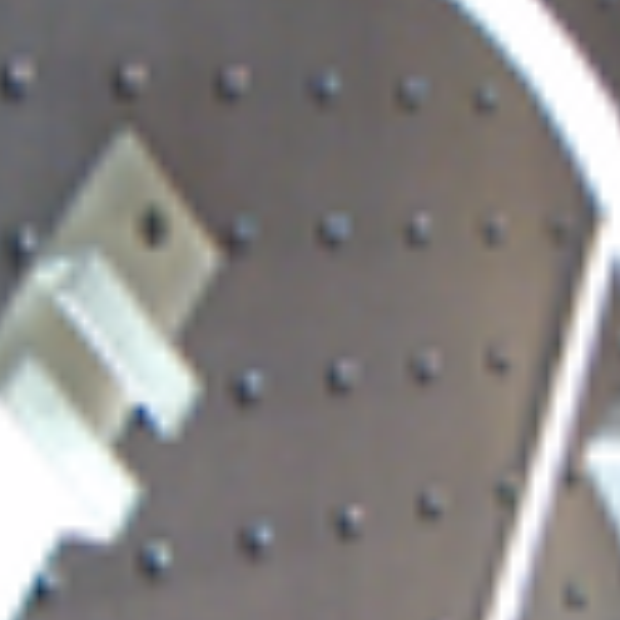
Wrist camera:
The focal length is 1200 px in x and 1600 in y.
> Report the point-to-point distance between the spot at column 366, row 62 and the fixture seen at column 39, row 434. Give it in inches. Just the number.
4.5
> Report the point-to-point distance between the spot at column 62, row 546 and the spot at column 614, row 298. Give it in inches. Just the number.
6.5
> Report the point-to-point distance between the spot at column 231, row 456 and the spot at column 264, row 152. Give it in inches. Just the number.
2.0
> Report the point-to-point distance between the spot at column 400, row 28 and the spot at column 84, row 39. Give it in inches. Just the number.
3.2
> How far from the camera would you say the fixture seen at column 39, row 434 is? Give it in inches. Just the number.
7.8
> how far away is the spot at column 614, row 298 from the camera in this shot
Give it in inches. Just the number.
12.6
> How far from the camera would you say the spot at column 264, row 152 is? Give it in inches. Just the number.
10.2
